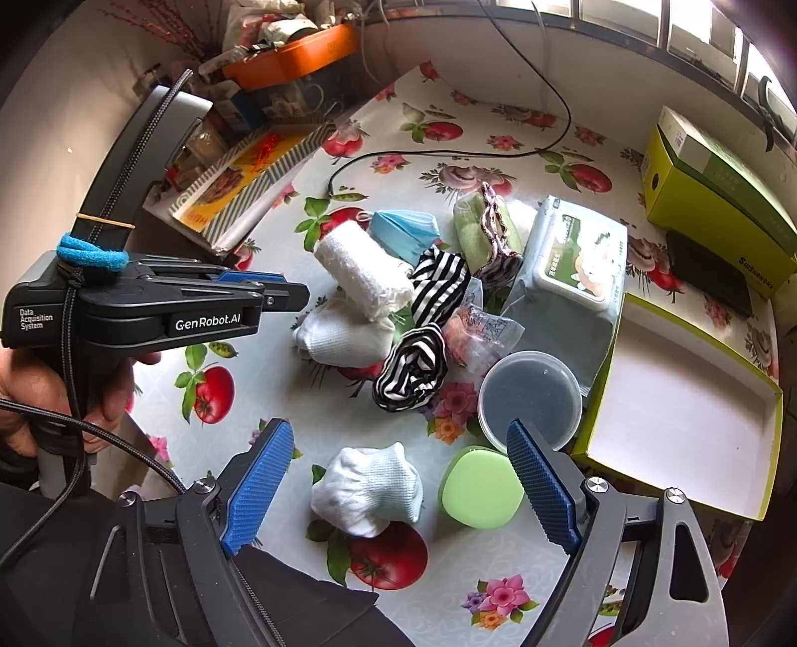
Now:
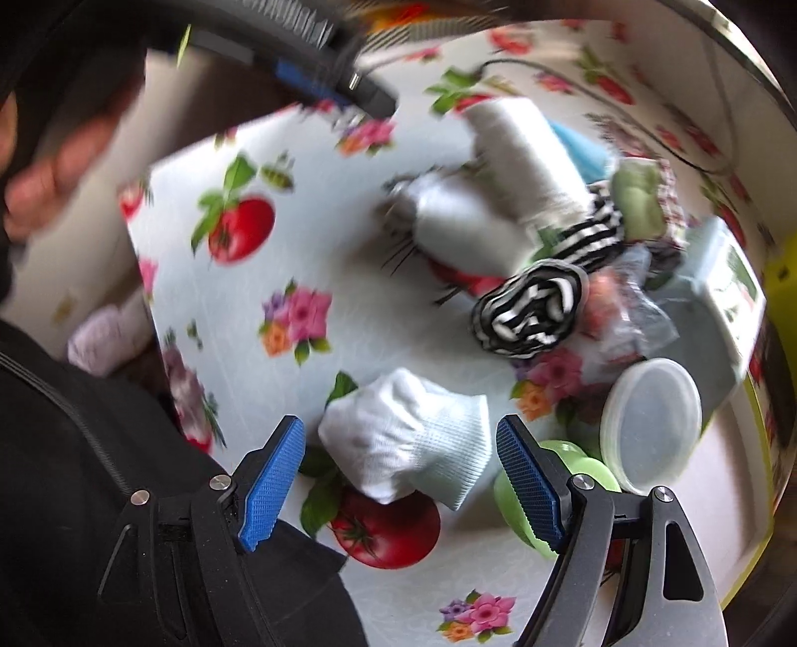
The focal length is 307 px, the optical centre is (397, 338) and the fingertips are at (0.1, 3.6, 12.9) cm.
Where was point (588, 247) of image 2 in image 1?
[437, 302]
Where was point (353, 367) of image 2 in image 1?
[319, 459]
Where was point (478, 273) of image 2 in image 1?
[369, 364]
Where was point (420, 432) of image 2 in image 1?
[363, 481]
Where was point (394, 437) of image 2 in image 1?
[349, 490]
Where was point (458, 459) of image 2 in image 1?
[394, 488]
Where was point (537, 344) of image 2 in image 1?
[421, 392]
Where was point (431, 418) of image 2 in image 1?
[366, 469]
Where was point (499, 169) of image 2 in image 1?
[346, 288]
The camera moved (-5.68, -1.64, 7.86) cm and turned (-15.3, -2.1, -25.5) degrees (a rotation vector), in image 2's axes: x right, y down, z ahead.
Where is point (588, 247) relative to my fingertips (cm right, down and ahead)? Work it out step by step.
Match in image 1: (437, 302)
Lens distortion: too large to triangulate
Depth by eye ≈ 16.3 cm
Right of the camera ≈ 12.2 cm
Down from the camera ≈ -5.8 cm
From the fingertips = (right, down, depth) − fingertips = (12.2, -5.8, 16.3) − (0.1, 3.6, 12.9) = (12.1, -9.4, 3.4) cm
Between the fingers? no
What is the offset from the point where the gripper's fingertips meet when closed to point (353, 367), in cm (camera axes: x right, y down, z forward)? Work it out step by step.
Match in image 1: (319, 459)
Lens distortion: too large to triangulate
Depth by eye ≈ 18.7 cm
Right of the camera = (x − centre x) × depth / focal length = (353 − 397) × 18.7 / 307 = -2.7 cm
Down from the camera = (y − centre y) × depth / focal length = (367 − 338) × 18.7 / 307 = 1.8 cm
From the fingertips = (right, down, depth) − fingertips = (-2.7, 1.8, 18.7) − (0.1, 3.6, 12.9) = (-2.8, -1.8, 5.8) cm
Between the fingers? no
